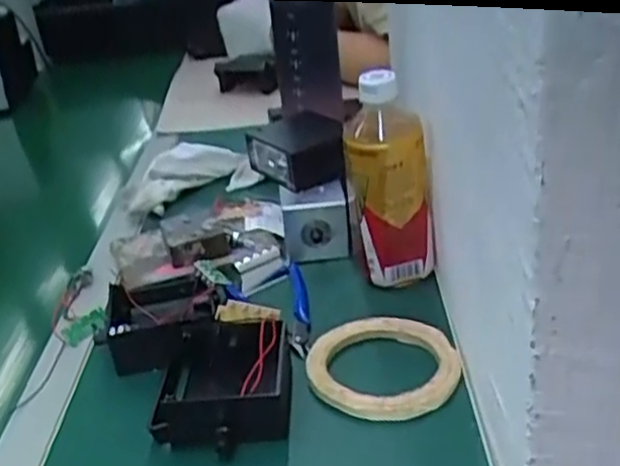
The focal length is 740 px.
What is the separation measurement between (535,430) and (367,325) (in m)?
0.226

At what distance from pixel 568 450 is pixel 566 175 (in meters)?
0.161

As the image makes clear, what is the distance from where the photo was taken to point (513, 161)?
13.00 inches

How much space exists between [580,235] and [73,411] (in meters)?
0.407

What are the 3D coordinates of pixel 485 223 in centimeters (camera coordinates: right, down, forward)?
(9.8, -0.5, 41.0)

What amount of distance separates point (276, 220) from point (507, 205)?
460 millimetres

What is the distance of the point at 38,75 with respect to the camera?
4.720 feet

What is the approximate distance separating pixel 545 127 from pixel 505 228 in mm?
76

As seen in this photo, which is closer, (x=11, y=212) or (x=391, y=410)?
(x=391, y=410)

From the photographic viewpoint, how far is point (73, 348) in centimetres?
61.7

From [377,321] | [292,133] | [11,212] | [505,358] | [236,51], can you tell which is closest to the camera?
[505,358]

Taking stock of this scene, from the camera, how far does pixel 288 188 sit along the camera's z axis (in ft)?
2.390

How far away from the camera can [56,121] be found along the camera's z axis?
1461 millimetres

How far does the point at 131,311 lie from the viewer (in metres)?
0.638

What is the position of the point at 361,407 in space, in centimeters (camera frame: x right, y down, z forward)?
(3.6, 12.2, 51.6)

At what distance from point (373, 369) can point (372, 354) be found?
16 millimetres

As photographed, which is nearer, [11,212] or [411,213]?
[411,213]

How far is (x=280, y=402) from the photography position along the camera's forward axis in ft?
1.621

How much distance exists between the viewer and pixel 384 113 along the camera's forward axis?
644mm

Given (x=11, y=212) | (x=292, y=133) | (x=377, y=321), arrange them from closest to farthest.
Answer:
(x=377, y=321) < (x=292, y=133) < (x=11, y=212)

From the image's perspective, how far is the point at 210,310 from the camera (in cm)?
60.0

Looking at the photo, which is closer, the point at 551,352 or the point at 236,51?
the point at 551,352

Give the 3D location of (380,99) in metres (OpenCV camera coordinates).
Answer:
(0.061, -0.114, 0.629)
